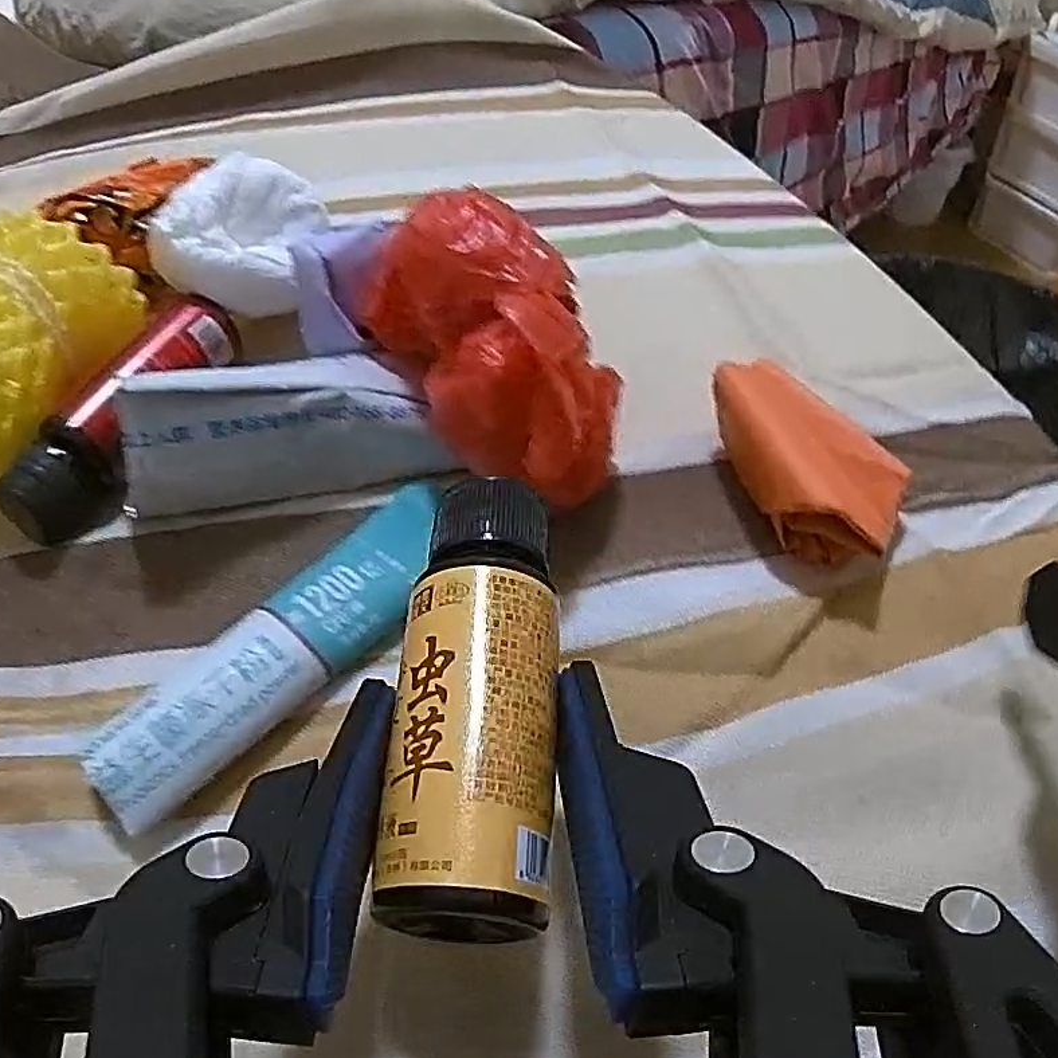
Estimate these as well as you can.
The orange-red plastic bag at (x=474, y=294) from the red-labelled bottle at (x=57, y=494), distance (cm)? Somewhere around 9.7 centimeters.
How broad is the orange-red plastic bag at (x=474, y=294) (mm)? About 35 millimeters.
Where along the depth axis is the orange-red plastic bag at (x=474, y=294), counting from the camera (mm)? Roughly 160 millimeters from the viewpoint.
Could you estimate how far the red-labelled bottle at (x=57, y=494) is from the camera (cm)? 16.1 centimeters from the camera.
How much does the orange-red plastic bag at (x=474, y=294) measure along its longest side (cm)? Estimated 6.8 centimeters.
